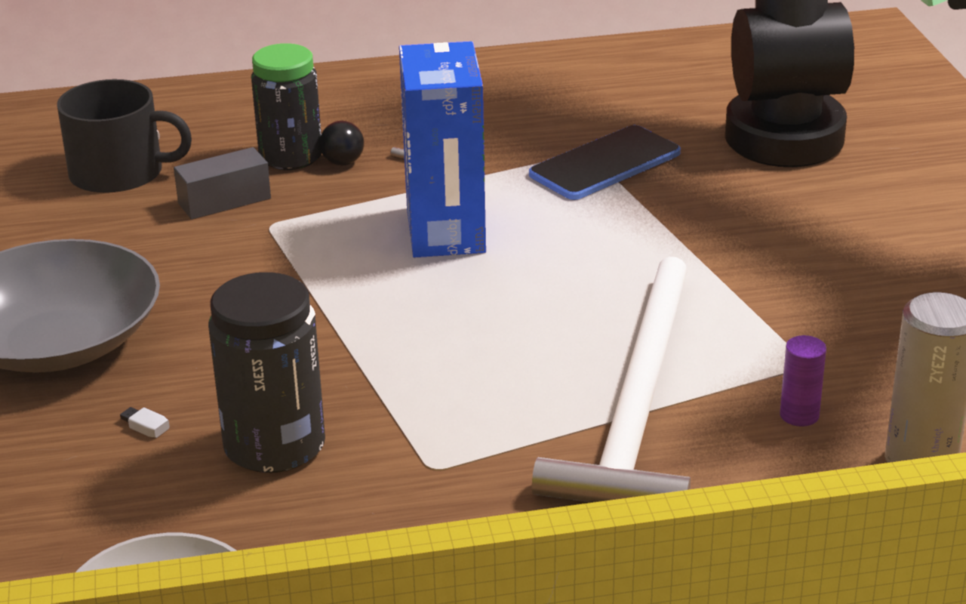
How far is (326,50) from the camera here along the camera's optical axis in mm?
3795

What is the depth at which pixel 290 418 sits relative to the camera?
128.5 cm

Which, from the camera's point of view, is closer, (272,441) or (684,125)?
(272,441)

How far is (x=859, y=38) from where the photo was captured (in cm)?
193.4

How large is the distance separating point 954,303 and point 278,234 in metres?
0.630

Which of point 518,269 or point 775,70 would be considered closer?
point 518,269

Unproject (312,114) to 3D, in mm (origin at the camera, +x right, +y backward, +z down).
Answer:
(-161, -1684, -177)

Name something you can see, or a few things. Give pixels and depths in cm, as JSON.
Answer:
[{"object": "hammer", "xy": [627, 414], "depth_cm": 132.1}, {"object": "jar", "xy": [286, 106], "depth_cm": 166.4}]

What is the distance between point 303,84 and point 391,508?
1.738 ft

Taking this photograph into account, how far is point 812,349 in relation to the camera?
1323 millimetres

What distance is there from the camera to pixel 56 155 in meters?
1.741

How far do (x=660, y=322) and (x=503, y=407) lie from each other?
0.151m

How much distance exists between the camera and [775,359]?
1.422 meters

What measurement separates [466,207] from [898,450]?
1.469 feet

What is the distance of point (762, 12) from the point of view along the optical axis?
165.9 cm

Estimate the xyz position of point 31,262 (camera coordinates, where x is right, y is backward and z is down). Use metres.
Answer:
(-0.384, -1.514, -0.034)

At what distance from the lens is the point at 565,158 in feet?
5.562

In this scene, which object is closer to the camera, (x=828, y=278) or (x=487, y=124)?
(x=828, y=278)
